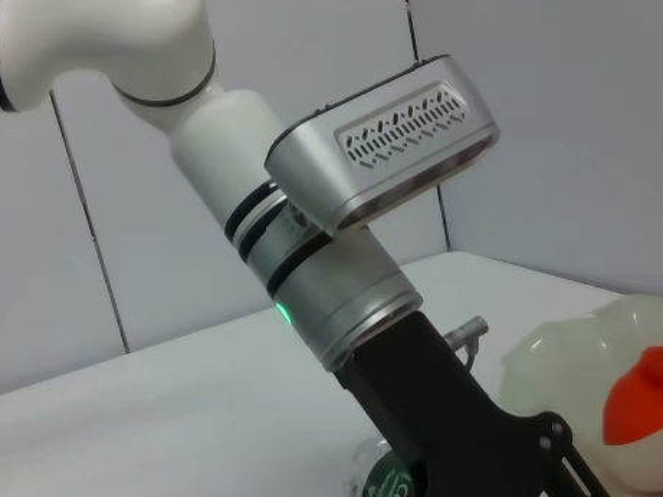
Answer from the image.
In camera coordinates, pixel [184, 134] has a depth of 17.4in.
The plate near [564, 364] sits 23.7in from the camera.
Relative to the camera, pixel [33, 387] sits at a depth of 34.7in.
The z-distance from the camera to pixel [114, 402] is 31.4in.
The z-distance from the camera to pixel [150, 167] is 35.9in.
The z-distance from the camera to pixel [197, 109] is 17.4in.
